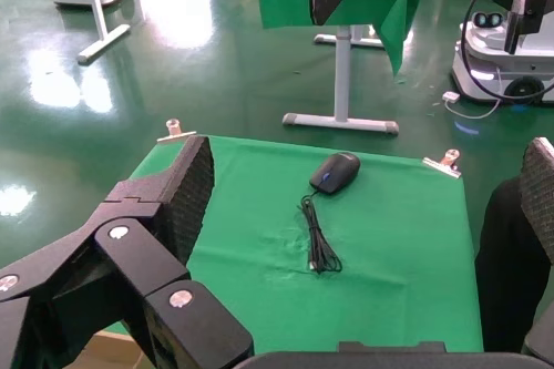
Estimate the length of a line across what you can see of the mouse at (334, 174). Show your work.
Physical size ≈ 9.4 cm
Edge pixels: (317, 191), (354, 155)
Size in pixels = √((354 − 317)² + (191 − 155)²) = 52 px
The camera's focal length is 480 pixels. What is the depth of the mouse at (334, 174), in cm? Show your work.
Distance from the camera = focal length × physical size ÷ size in pixels = 480 × 9.4 ÷ 52 = 86.8 cm
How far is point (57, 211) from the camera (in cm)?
174.1
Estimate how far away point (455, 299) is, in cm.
65.8
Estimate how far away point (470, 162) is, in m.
2.005
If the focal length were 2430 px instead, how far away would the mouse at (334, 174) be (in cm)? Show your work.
Distance from the camera = focal length × physical size ÷ size in pixels = 2430 × 9.4 ÷ 52 = 439.3 cm
